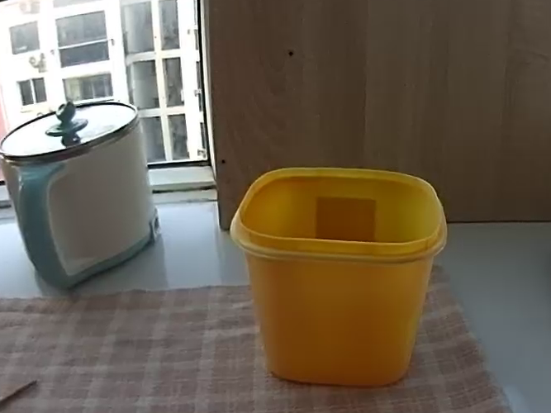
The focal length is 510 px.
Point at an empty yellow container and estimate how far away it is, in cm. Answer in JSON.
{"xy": [338, 277], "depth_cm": 32.9}
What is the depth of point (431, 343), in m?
0.45
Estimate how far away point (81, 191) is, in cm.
45.5
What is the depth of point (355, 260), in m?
0.32
